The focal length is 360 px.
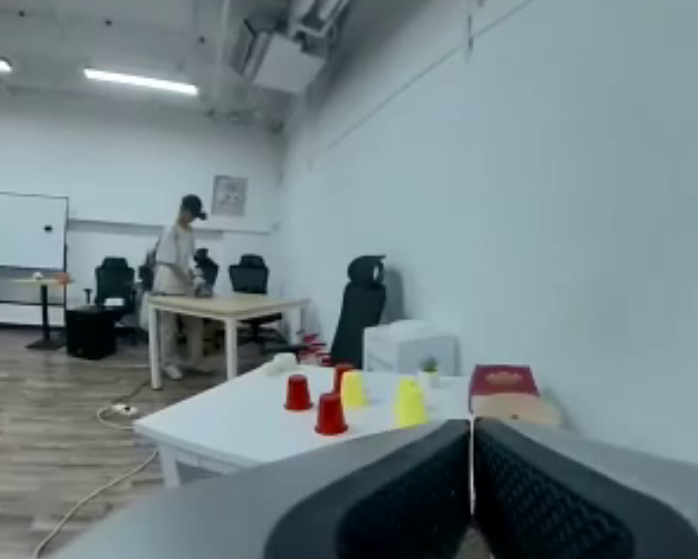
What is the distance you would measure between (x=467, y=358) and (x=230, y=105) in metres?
4.953

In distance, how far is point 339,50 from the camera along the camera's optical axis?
10.615 feet

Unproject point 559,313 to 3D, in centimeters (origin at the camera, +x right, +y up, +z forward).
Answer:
(63.5, -12.1, 97.5)

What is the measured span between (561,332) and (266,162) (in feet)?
17.561

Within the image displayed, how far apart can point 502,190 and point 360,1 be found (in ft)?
8.905

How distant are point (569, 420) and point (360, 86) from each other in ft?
8.672

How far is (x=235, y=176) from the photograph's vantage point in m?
5.417

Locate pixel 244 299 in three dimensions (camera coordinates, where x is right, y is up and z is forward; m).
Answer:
(-0.971, -0.191, 3.500)

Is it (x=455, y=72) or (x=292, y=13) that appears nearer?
(x=455, y=72)

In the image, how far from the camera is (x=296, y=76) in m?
3.306

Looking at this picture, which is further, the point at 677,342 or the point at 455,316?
the point at 455,316

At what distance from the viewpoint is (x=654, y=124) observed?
2.118 ft

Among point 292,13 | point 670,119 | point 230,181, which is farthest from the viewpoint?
point 230,181

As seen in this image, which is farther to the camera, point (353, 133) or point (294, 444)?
point (353, 133)

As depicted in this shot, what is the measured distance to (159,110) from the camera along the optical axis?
16.186ft

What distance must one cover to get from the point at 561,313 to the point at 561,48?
912 millimetres

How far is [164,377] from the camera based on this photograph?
135.66 inches

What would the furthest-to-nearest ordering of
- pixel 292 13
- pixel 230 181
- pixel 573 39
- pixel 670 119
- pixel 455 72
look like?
pixel 230 181
pixel 292 13
pixel 455 72
pixel 573 39
pixel 670 119

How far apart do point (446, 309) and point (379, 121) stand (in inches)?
54.46

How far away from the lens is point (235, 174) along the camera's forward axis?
5415 mm

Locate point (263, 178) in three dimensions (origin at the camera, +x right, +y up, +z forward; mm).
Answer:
(-1342, 1499, 5566)

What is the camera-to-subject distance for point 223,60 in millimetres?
3732

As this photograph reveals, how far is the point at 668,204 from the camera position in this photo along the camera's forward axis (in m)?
0.632
